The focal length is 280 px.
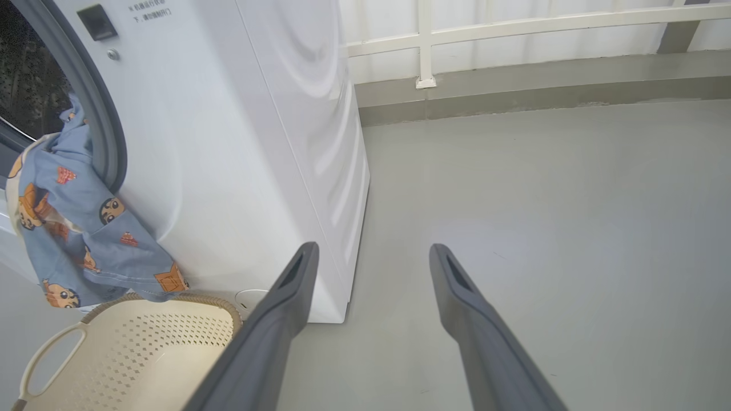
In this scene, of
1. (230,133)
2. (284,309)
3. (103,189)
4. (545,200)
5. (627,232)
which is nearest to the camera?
(284,309)

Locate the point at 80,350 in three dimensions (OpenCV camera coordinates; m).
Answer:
(-0.409, 0.210, 0.380)

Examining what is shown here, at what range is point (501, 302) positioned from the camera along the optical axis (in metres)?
0.430

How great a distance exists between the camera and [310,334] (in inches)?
17.63

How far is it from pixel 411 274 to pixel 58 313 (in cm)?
76.4

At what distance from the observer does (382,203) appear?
2.168 ft

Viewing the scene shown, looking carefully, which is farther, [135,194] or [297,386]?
[297,386]

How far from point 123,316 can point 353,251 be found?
1.229ft

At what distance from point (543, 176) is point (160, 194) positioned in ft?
2.352

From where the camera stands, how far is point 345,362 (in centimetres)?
40.5

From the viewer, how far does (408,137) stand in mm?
885

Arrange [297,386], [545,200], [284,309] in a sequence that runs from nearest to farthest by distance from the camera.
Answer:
[284,309] < [297,386] < [545,200]

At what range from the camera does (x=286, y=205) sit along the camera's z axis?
0.898 feet

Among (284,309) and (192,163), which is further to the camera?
(192,163)

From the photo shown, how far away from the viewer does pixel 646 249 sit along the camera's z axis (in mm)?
448

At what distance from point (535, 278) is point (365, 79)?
2.698 feet

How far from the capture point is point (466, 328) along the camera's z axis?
0.070m

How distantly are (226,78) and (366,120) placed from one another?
0.753 metres

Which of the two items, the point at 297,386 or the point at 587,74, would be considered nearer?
the point at 297,386

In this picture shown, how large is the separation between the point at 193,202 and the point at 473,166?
62.6 cm

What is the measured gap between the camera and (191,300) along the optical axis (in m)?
0.386

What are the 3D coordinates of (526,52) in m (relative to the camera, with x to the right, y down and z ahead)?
(0.568, -0.532, 0.952)

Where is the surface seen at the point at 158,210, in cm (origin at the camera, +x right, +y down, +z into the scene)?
(-23.7, 0.7, 31.6)
